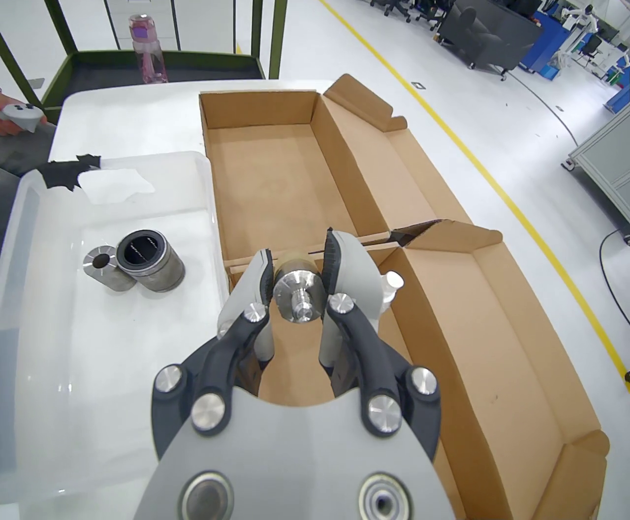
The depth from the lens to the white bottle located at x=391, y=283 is 19.0cm.
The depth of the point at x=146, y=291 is 29.4cm.
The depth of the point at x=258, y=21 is 79.0cm.
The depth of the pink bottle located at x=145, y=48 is 62.2cm.
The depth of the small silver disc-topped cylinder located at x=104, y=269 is 24.8cm.
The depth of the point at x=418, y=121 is 174.2cm.
